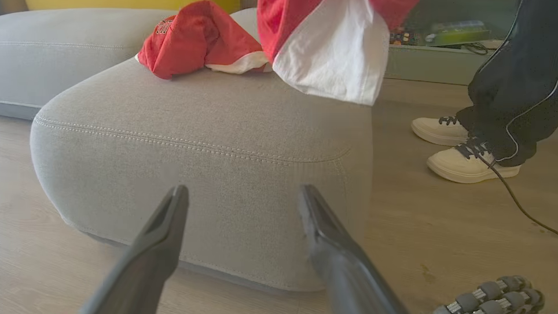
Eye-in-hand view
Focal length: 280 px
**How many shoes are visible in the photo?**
Two shoes.

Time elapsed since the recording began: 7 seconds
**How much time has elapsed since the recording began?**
7 seconds.

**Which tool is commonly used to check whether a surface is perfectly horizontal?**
A spirit level.

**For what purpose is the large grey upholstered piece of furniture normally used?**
It is normally used for sitting on.

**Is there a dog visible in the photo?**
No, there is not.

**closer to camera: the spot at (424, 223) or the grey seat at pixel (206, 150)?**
The grey seat at pixel (206, 150).

